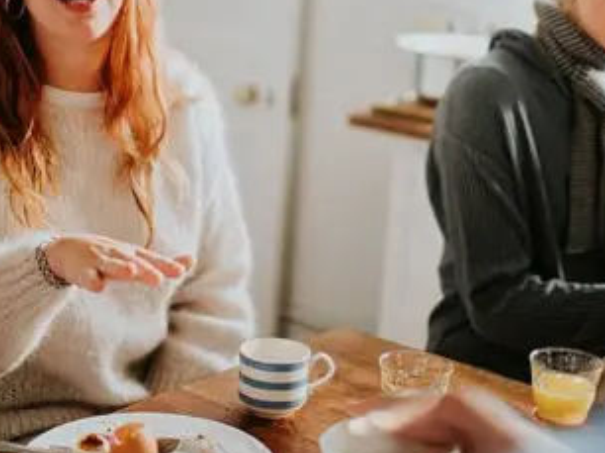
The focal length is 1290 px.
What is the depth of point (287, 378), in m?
1.590
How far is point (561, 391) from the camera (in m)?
1.609
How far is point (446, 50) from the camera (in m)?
2.863
